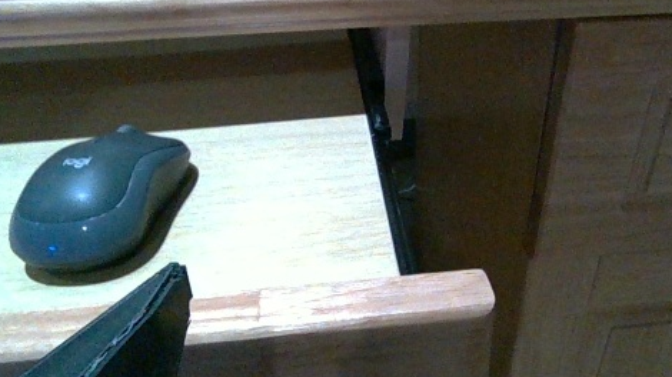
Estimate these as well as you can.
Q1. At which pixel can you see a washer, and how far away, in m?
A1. The camera can't see the washer from here.

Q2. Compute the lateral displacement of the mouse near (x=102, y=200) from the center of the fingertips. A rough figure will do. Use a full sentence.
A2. The lateral move that lines the hand up with the mouse near (x=102, y=200) is 0.12 m to the left.

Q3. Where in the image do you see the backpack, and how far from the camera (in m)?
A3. This photo doesn't show any backpack.

